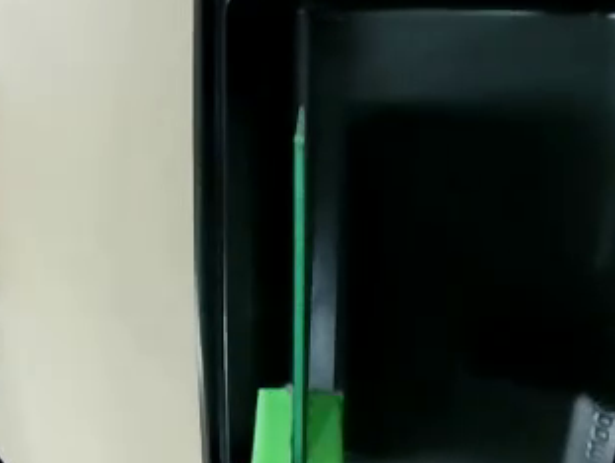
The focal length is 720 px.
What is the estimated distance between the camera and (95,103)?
322mm

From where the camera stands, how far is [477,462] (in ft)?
0.578

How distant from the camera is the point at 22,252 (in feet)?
1.434

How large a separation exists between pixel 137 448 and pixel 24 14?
0.844ft

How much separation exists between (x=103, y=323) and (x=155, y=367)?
0.054 meters

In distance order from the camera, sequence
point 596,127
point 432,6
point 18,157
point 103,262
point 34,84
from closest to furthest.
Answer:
point 596,127 < point 432,6 < point 103,262 < point 34,84 < point 18,157

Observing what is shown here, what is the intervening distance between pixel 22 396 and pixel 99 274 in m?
0.215

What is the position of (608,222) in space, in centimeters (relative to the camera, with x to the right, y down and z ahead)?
(6.4, -0.2, 14.1)

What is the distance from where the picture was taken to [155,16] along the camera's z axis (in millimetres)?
271

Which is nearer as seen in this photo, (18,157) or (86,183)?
(86,183)

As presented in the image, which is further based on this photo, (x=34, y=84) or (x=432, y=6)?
(x=34, y=84)

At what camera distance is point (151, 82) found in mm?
280

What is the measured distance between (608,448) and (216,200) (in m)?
0.123

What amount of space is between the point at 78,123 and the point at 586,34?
0.268 m

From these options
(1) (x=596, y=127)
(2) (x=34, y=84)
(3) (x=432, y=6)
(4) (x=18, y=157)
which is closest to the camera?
(1) (x=596, y=127)

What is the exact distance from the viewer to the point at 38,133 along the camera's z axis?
38.7 cm

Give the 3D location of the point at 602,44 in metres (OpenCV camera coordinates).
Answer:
(0.062, -0.039, 0.135)

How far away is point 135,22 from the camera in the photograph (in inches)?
11.16

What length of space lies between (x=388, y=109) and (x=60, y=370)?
12.40 inches

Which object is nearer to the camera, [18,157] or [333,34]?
[333,34]

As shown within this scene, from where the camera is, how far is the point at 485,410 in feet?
0.565

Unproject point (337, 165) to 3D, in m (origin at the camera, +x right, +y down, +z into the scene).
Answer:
(0.008, -0.019, 0.200)

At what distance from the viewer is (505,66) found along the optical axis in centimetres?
15.5
